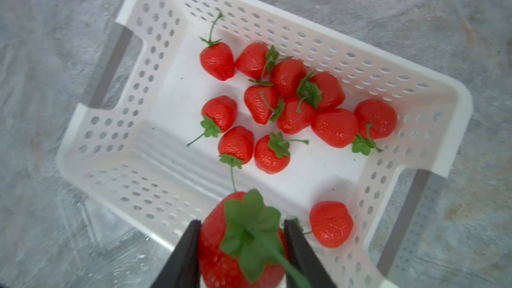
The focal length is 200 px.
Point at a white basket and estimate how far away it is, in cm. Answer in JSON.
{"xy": [126, 156], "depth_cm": 25.6}
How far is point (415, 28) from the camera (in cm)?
23.5
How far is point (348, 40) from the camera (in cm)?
16.4
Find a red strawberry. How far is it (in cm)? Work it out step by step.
Pixel: (216, 57)
Edge pixels: (201, 51), (227, 45)
Size in pixels = √((227 - 201)² + (51 - 45)²) = 27 px
Real size ≈ 3.0 cm
Distance = focal length × real size / size in pixels = 200 × 3.0 / 27 = 22.2 cm
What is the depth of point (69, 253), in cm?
26.8
